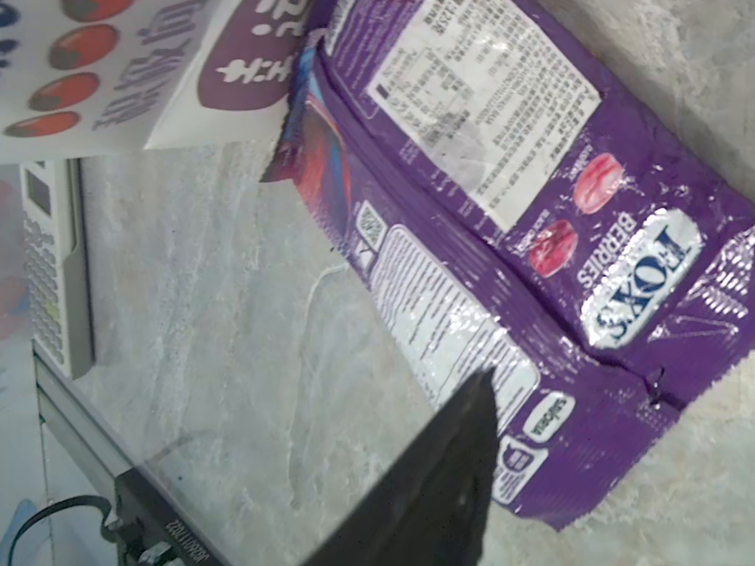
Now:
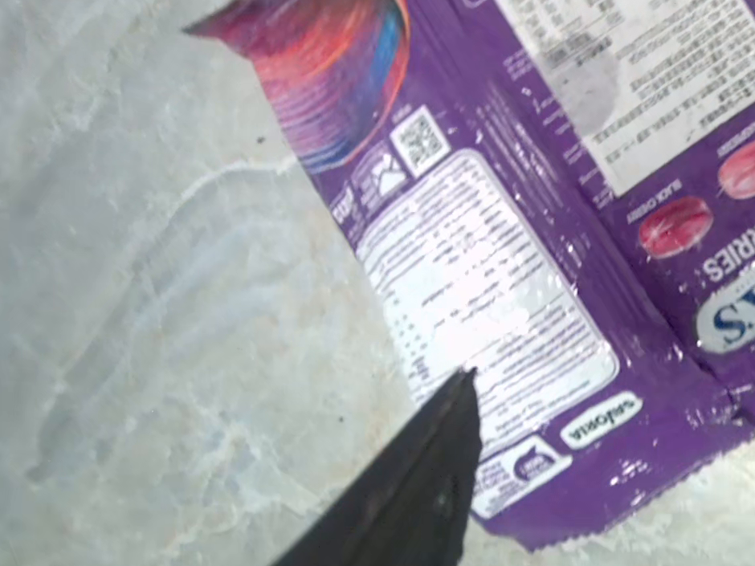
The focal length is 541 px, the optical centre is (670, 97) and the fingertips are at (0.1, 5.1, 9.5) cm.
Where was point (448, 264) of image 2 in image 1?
[411, 311]
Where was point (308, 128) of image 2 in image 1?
[327, 231]
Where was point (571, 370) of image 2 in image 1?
[507, 379]
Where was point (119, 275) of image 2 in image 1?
[295, 362]
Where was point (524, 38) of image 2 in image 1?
[408, 131]
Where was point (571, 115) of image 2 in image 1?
[456, 178]
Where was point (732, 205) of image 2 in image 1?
[587, 220]
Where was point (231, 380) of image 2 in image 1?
[362, 423]
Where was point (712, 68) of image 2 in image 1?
[548, 108]
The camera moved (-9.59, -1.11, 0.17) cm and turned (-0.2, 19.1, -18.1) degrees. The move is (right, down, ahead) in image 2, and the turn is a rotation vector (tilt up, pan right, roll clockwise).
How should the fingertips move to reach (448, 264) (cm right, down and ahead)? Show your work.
In image 1: (411, 311)
Lens distortion: small
With the camera's turn undone = (411, 311) rotated by (0.2, -19.1, 18.1) degrees = (59, 220)
Parallax in x = 59 - 448 = -389 px
Pixels from centre = 59 - 670 = -611 px
Depth = (focal length * move right - pixels from centre * move ahead) / parallax = (541 * (-9.59) - (-611) * 0.17) / (-389) = (-5188.19 - (-103.87)) / (-389) = -5084.32 / (-389) = 13.1 cm
Right of the camera ≈ -5.3 cm
Down from the camera ≈ 3.8 cm
From the fingertips = (right, down, depth) - fingertips = (-5.3, 3.8, 13.1) - (0.1, 5.1, 9.5) = (-5.4, -1.3, 3.6) cm
Between the fingers? no
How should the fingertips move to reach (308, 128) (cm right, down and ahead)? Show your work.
In image 1: (327, 231)
Lens distortion: small
With the camera's turn undone = (327, 231) rotated by (0.2, -19.1, 18.1) degrees = (-46, 88)
Parallax in x = -46 - 308 = -354 px
Pixels from centre = -46 - 670 = -716 px
Depth = (focal length * move right - pixels from centre * move ahead) / parallax = (541 * (-9.59) - (-716) * 0.17) / (-354) = (-5188.19 - (-121.72)) / (-354) = -5066.47 / (-354) = 14.3 cm
Right of the camera = (x - centre x) * depth / focal length = (308 - 670) * 14.3 / 541 = -9.6 cm
Down from the camera = (y - centre y) * depth / focal length = (128 - 97) * 14.3 / 541 = 0.8 cm
From the fingertips = (right, down, depth) - fingertips = (-9.6, 0.8, 14.3) - (0.1, 5.1, 9.5) = (-9.7, -4.3, 4.8) cm
Between the fingers? no
